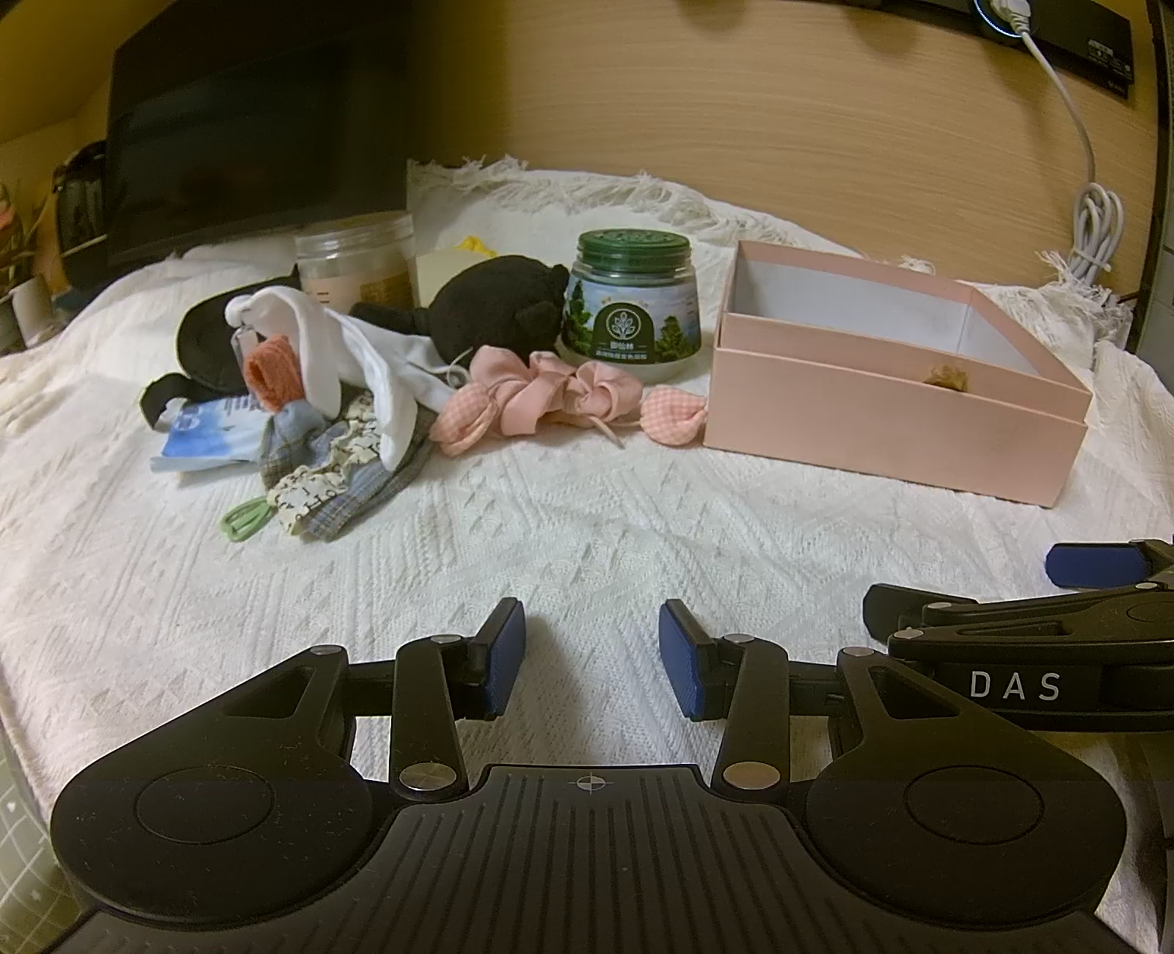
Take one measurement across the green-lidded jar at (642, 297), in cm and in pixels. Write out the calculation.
Physical size ≈ 7.6 cm
Opposite edges: (565, 297), (698, 297)
Size in pixels = 698 - 565 = 133 px
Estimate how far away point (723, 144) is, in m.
0.411
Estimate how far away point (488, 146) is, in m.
0.490
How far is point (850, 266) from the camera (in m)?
0.357
